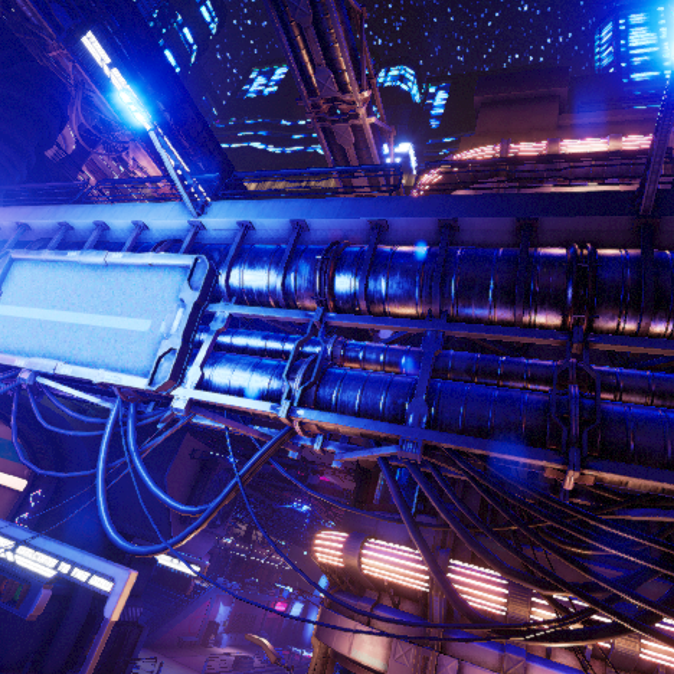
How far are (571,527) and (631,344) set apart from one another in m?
3.11

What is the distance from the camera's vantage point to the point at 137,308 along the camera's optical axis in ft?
34.5

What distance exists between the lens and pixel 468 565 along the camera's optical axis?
33.2 ft

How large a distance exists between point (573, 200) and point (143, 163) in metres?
50.0

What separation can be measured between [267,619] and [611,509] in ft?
194

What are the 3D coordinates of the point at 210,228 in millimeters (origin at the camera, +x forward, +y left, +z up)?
(11940, 3271, 2875)

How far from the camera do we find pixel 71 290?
11.6 m

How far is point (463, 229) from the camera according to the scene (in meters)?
9.36

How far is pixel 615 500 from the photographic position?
8.22 meters

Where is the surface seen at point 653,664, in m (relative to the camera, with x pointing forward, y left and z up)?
(8.65, -5.78, -5.94)

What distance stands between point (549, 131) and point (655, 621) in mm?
17848

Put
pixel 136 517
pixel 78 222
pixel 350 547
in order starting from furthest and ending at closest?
1. pixel 136 517
2. pixel 78 222
3. pixel 350 547

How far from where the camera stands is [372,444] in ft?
30.1

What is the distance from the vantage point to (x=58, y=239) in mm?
13742

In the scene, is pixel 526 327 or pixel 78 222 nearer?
pixel 526 327

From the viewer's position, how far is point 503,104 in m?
20.7

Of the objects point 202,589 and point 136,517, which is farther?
point 202,589

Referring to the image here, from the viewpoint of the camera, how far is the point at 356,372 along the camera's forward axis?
31.0ft

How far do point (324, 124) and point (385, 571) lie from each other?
16.0 meters

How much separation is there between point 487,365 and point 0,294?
41.2 feet

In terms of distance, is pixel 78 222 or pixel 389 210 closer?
pixel 389 210

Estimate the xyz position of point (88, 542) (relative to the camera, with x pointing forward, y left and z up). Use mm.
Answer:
(29269, 15063, -12341)

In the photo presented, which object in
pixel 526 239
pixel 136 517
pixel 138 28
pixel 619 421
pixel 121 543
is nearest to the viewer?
pixel 619 421
